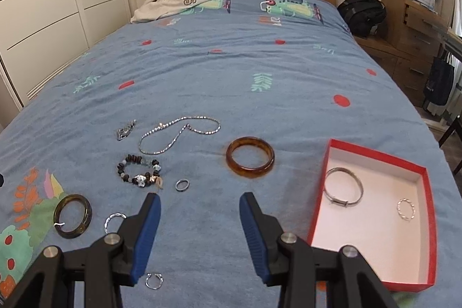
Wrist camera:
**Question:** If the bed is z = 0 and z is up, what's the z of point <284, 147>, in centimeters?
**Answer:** 0.0 cm.

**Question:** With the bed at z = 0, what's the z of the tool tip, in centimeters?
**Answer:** 13.8 cm.

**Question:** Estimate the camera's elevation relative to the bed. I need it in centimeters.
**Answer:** 25.4 cm.

